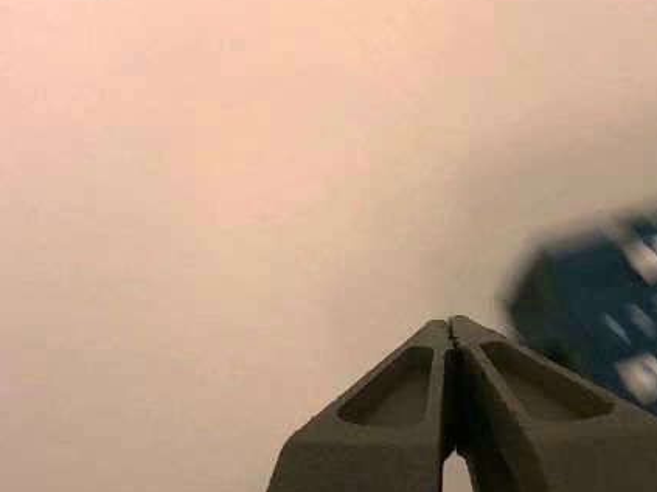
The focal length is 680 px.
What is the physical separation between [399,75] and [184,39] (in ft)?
0.534

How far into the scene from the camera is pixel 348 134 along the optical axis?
0.475 m

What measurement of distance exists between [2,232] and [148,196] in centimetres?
9.4

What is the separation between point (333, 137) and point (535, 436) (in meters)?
0.405

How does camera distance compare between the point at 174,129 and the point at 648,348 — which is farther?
the point at 174,129

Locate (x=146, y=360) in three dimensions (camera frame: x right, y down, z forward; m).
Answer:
(-0.108, 0.069, 0.423)

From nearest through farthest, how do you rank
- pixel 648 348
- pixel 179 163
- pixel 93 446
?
pixel 648 348 < pixel 93 446 < pixel 179 163

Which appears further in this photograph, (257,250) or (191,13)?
(191,13)

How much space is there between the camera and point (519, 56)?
0.494m

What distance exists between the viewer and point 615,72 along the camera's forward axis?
0.485 metres

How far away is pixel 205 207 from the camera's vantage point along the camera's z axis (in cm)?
45.9

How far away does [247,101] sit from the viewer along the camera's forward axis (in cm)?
48.8

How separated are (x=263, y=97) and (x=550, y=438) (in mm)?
434

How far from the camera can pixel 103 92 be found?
496 millimetres

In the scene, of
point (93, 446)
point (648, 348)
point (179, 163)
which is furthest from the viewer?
point (179, 163)

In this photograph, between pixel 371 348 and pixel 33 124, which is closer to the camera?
pixel 371 348

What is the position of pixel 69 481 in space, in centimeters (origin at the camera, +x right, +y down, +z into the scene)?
(-14.4, 13.3, 40.0)

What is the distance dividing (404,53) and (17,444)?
0.360 meters

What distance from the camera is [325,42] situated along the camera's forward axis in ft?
1.657

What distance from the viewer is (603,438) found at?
8.0 centimetres

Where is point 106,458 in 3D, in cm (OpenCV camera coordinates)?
(-12.5, 12.1, 40.3)

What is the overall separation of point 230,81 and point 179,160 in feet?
0.235

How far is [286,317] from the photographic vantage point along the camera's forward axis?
429 millimetres
